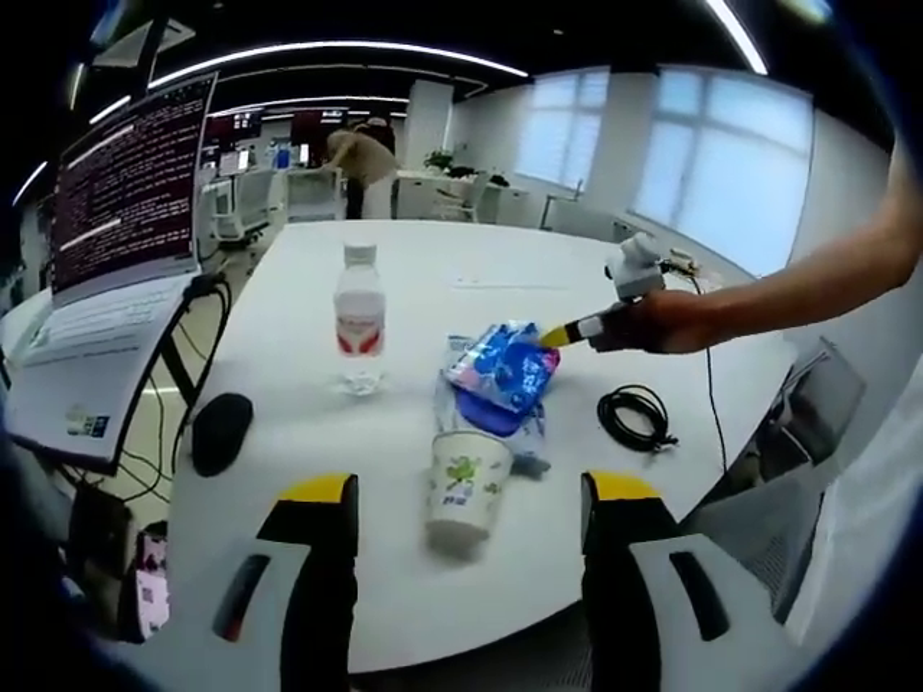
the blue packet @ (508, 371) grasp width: 4.0 in
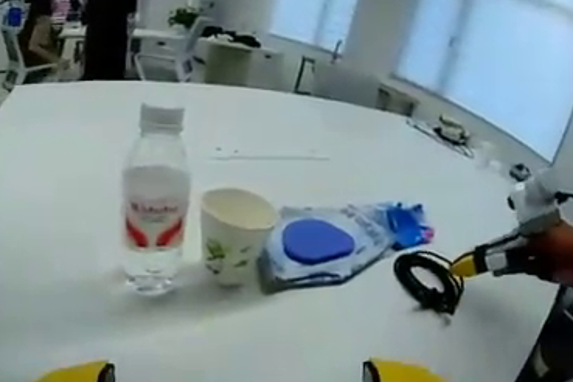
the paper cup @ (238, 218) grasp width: 2.3 in
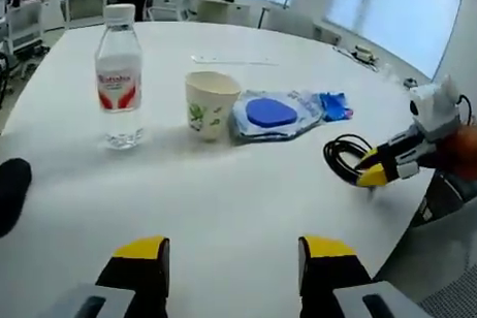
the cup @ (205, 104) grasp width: 2.3 in
